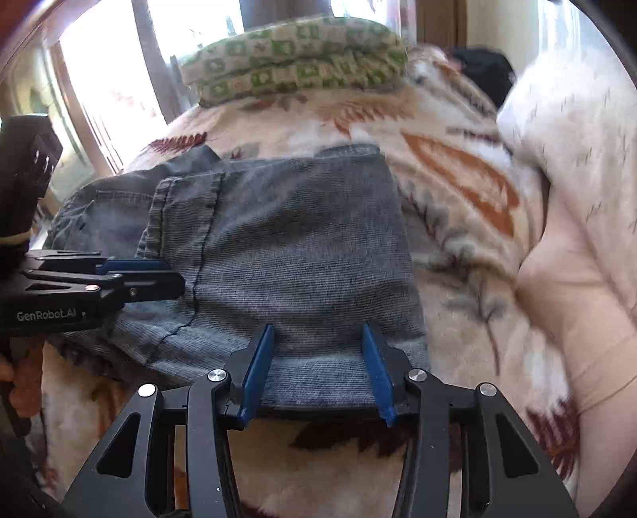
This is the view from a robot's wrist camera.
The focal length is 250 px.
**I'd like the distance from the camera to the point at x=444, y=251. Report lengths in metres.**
Approximately 0.156 m.

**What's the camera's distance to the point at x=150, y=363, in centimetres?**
Approximately 10.6 cm.

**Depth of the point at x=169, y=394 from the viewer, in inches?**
Approximately 2.6 in.

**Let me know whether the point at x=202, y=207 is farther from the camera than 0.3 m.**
No.

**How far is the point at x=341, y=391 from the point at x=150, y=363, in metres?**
Approximately 0.104 m.

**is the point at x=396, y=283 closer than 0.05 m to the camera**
No.

